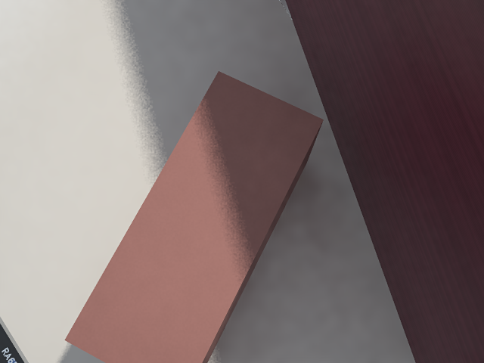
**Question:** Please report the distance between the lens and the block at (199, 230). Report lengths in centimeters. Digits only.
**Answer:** 18.0

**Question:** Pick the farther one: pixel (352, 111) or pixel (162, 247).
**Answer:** pixel (352, 111)

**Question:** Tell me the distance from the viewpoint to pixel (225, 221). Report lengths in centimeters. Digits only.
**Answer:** 18.1

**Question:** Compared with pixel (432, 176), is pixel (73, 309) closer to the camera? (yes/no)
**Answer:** No

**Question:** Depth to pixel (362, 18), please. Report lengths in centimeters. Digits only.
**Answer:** 17.2

